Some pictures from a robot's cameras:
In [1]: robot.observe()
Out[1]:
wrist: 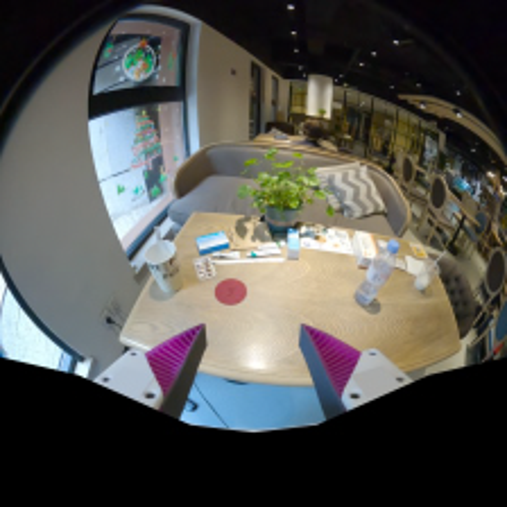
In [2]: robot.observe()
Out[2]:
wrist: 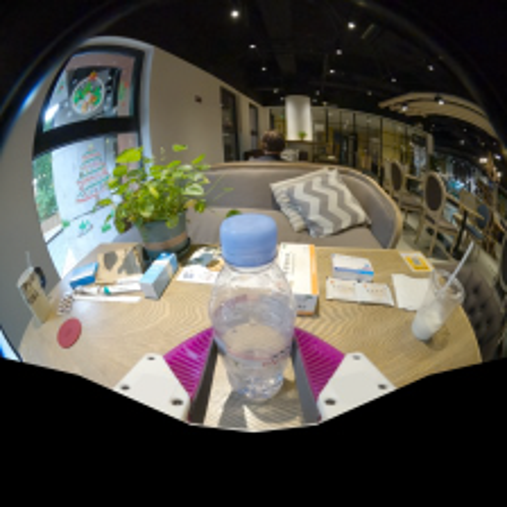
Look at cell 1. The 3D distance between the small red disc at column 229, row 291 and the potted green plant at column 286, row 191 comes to 0.359 meters.
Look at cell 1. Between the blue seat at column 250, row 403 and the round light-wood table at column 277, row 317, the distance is 0.826 meters.
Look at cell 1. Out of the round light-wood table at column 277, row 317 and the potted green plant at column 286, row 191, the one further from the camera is the potted green plant.
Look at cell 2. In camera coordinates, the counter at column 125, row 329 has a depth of 0.282 meters.
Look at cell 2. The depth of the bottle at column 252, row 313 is 0.107 meters.
